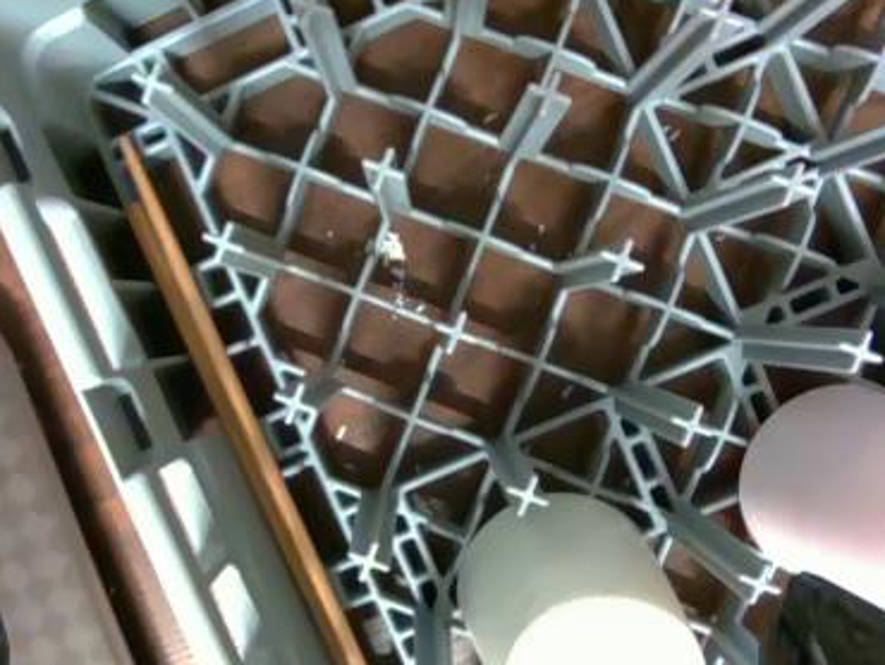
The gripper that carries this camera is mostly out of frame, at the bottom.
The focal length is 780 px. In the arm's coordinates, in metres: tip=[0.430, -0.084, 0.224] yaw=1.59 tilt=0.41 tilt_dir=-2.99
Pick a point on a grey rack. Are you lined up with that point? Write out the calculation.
Grey rack: pixel (850, 264)
Going straight down, the gripper lands at: (406, 440)
Error right in the picture ≈ 0.171 m
Error up in the picture ≈ 0.072 m
Picture right, in the arm's axes = (cos(yaw), sin(yaw)) = (cos(1.59), sin(1.59)) = (-0.019, 1.000)
Picture up, in the arm's axes = (-sin(yaw), cos(yaw)) = (-1.000, -0.019)
Move = error right × picture right + error up × picture up = 0.171 × (-0.019, 1.000) + 0.072 × (-1.000, -0.019) = (-0.075, 0.170) m
Goal = tip + move = (0.430, -0.084) + (-0.075, 0.170) = (0.355, 0.086) m
Distance to move = √((-0.075)² + 0.170²) = 0.186 m
Lined up (within 0.02 m)? 0.186 ≥ 0.02, so no
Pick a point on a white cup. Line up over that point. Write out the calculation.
White cup: pixel (568, 604)
Going straight down, the gripper lands at: (406, 440)
Error right in the picture ≈ 0.047 m
Error up in the picture ≈ -0.035 m
Picture right, in the arm's axes = (cos(yaw), sin(yaw)) = (cos(1.59), sin(1.59)) = (-0.019, 1.000)
Picture up, in the arm's axes = (-sin(yaw), cos(yaw)) = (-1.000, -0.019)
Move = error right × picture right + error up × picture up = 0.047 × (-0.019, 1.000) + (-0.035) × (-1.000, -0.019) = (0.034, 0.048) m
Goal = tip + move = (0.430, -0.084) + (0.034, 0.048) = (0.464, -0.036) m
Distance to move = √(0.034² + 0.048²) = 0.059 m
Lined up already (within 0.02 m)? 0.059 ≥ 0.02, so no
